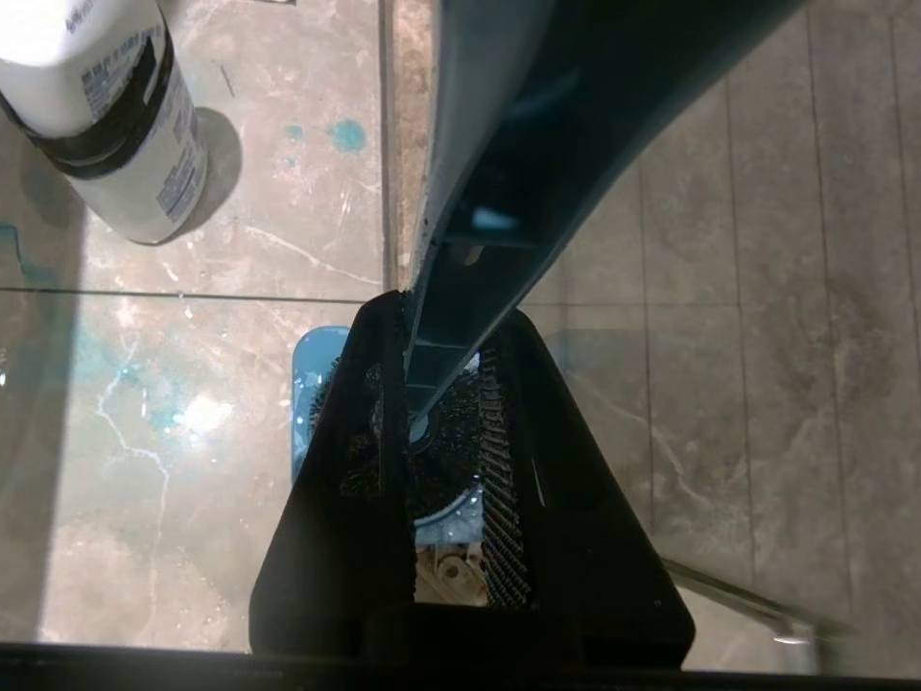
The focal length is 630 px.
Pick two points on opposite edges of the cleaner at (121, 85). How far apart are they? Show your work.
Real size: about 8.2 cm
Edge pixels: (28, 137), (174, 57)
Size in pixels = sqrt((174 - 28)^2 + (137 - 57)^2) = 166 px
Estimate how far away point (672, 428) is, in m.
0.478
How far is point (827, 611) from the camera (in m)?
0.478
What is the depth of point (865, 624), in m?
0.481
